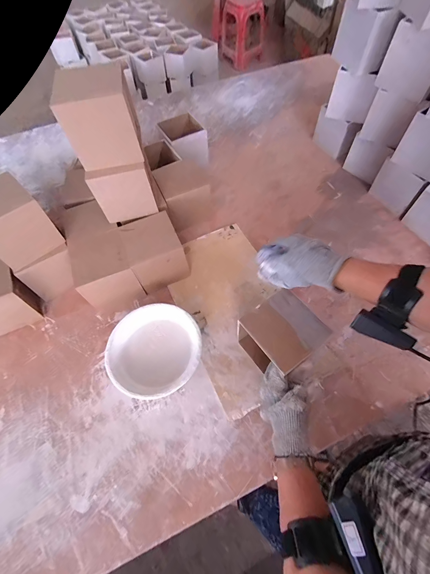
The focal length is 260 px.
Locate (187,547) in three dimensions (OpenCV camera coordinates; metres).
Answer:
(-0.097, 0.917, 0.915)

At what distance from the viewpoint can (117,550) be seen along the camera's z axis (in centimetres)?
37.6

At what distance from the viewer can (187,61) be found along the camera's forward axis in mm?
1427

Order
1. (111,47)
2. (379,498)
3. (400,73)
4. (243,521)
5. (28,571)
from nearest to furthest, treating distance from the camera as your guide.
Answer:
(379,498)
(28,571)
(400,73)
(243,521)
(111,47)

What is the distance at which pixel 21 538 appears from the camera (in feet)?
1.273

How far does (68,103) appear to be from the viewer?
388 mm

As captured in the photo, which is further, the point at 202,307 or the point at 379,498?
the point at 202,307

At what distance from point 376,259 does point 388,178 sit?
8.20 inches

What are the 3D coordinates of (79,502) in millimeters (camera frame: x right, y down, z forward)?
(-213, 337, 407)

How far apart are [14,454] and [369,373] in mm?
646

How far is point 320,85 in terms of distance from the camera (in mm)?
953

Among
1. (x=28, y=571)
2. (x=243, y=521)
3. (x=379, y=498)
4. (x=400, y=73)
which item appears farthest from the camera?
(x=243, y=521)

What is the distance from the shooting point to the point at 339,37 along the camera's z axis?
61.8 cm

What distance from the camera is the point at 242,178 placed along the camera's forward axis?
79.4 cm

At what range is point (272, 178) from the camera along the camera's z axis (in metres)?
0.788

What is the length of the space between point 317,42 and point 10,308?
2.796 meters

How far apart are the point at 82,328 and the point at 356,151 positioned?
822 mm

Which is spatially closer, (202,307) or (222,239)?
(202,307)

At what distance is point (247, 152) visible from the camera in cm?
85.4

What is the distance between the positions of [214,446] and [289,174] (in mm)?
742

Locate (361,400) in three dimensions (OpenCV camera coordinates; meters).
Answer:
(0.261, 0.201, 0.462)

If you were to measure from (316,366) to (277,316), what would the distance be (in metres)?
0.150

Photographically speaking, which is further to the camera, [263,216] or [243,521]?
[243,521]
